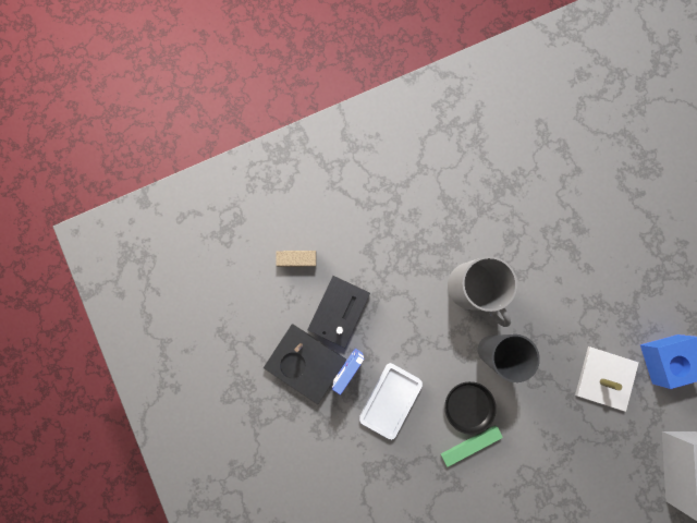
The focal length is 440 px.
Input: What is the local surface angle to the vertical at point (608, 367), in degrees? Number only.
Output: 90
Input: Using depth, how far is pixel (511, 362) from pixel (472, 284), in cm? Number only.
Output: 14.2
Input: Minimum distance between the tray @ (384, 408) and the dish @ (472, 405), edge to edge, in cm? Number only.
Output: 4.5
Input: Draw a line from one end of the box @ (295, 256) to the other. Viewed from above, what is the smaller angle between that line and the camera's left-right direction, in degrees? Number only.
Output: 0
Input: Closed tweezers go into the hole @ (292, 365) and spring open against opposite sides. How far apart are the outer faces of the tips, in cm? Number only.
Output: 4.3
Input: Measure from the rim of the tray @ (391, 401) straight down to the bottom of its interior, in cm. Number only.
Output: 0.8
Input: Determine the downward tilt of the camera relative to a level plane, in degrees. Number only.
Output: 85
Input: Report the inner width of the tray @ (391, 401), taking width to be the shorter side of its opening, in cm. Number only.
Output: 5.6
